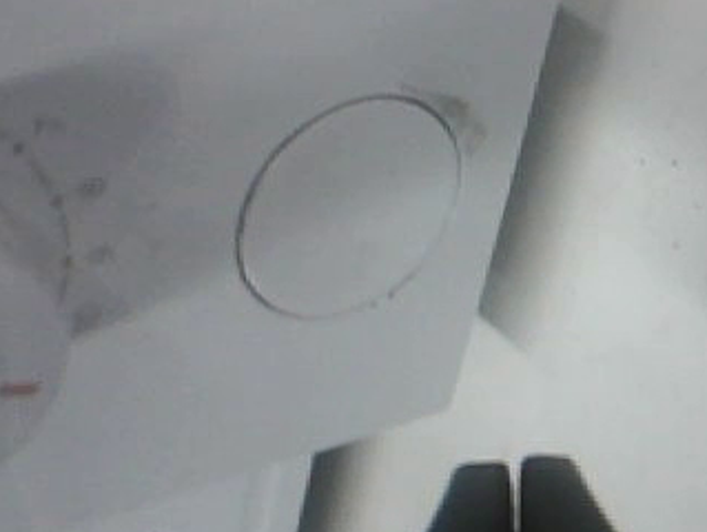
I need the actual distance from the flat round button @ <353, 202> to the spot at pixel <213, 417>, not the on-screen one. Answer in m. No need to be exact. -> 0.04
